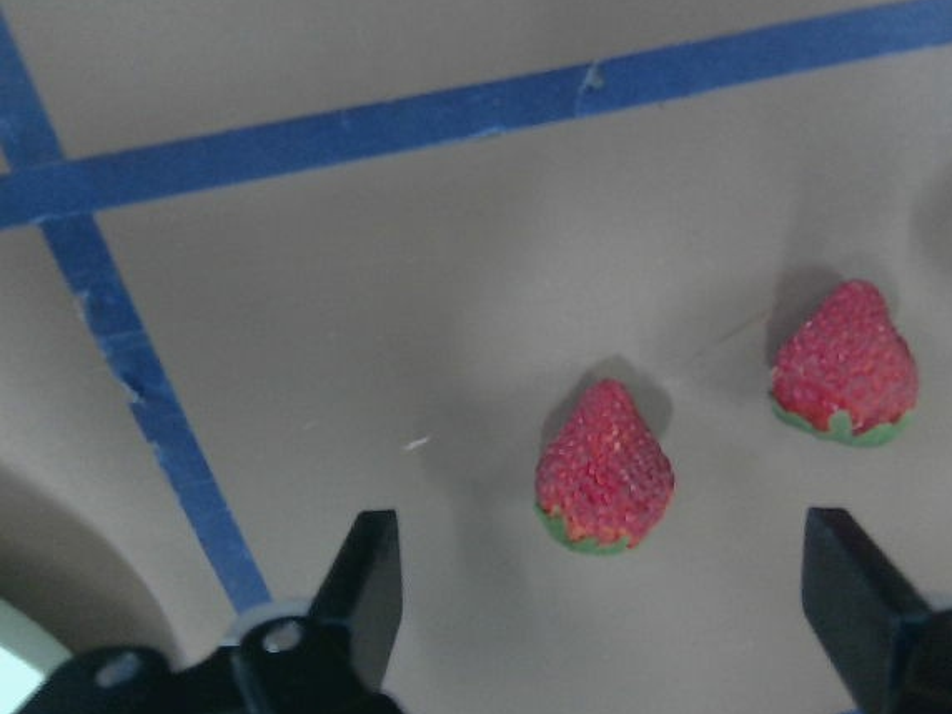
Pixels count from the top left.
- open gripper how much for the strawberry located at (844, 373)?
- 2.9 cm
